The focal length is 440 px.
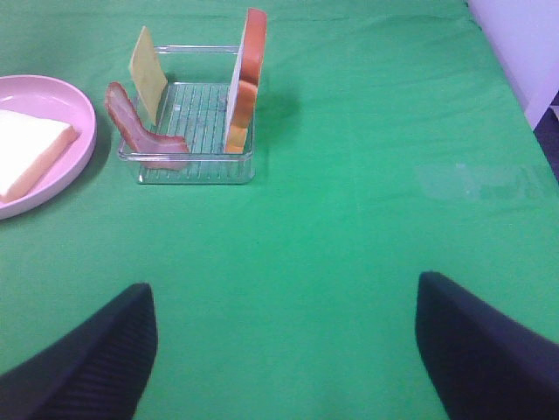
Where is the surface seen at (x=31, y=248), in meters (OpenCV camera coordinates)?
(-0.230, 0.050, 0.408)

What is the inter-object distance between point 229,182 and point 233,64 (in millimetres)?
213

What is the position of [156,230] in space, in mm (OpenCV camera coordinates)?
(-118, 35, 423)

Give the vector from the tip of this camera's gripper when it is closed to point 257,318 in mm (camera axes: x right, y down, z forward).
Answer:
(-19, 72, 248)

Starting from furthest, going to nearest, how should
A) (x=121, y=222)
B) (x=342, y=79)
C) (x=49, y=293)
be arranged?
(x=342, y=79)
(x=121, y=222)
(x=49, y=293)

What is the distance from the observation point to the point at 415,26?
0.66 m

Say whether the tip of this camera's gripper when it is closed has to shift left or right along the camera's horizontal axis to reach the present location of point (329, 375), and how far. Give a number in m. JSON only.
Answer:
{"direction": "right", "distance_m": 0.039}

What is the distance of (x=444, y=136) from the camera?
51.2 centimetres

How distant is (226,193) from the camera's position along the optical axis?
45.3 centimetres

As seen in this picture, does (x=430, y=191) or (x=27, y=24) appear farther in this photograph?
(x=27, y=24)

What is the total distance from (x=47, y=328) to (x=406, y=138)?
0.41 metres

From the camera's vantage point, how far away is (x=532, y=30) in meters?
0.62

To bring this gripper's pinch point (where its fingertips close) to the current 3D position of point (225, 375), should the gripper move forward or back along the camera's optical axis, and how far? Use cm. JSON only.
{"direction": "forward", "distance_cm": 21.8}

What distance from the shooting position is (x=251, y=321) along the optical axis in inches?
14.40

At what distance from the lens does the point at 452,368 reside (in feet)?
0.35

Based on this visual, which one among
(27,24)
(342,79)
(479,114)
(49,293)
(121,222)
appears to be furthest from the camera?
(27,24)

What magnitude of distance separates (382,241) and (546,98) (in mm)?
408

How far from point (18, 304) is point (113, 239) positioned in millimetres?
91

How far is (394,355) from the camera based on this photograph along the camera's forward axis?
0.35 meters

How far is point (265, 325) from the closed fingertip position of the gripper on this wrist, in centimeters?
25.6

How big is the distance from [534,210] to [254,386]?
325mm

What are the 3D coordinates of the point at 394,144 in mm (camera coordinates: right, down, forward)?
(132, -57, 503)

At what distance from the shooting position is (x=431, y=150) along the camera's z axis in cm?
49.9

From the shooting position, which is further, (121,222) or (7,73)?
(7,73)

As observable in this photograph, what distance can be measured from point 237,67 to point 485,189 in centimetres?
28.6

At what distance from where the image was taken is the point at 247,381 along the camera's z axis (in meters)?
0.34

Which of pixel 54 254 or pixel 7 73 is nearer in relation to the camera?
pixel 54 254
